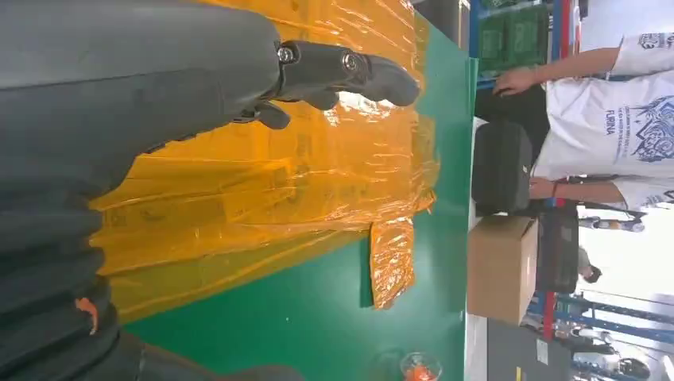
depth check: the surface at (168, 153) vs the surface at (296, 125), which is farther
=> the surface at (296, 125)
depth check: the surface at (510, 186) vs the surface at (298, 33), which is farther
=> the surface at (510, 186)
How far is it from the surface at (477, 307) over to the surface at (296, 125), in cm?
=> 71.6 cm
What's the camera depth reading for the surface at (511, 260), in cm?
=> 78.5 cm
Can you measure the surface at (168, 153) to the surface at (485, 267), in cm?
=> 77.5 cm
